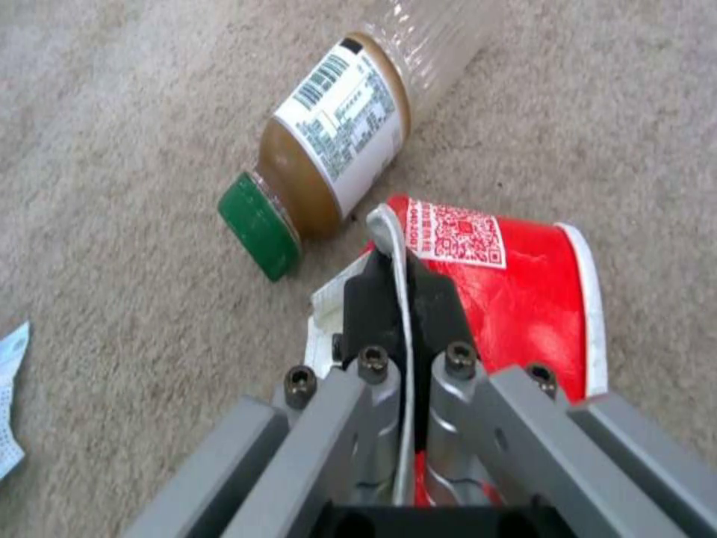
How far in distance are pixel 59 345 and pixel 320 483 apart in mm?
232

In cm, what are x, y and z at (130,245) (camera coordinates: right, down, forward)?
(-14.9, -1.2, 23.6)

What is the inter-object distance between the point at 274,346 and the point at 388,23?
0.427ft

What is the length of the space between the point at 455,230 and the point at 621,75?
124mm

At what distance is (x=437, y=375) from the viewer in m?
0.089

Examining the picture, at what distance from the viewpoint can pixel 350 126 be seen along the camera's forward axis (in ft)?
0.527

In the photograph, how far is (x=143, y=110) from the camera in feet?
0.982

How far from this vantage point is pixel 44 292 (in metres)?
0.239

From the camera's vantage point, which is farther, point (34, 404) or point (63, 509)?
point (34, 404)

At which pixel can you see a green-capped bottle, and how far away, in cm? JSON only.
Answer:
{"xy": [336, 149], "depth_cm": 15.9}

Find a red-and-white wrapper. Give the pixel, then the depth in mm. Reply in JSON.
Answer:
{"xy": [523, 291], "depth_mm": 131}

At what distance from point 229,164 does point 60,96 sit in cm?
23.5

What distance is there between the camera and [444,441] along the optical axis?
0.299ft

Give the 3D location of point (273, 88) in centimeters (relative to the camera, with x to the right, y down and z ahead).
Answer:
(-6.2, -9.9, 26.4)

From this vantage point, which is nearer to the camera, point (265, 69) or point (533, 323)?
point (533, 323)

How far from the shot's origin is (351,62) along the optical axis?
0.541ft

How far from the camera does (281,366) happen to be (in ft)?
0.565

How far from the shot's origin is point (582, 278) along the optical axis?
13.1 centimetres
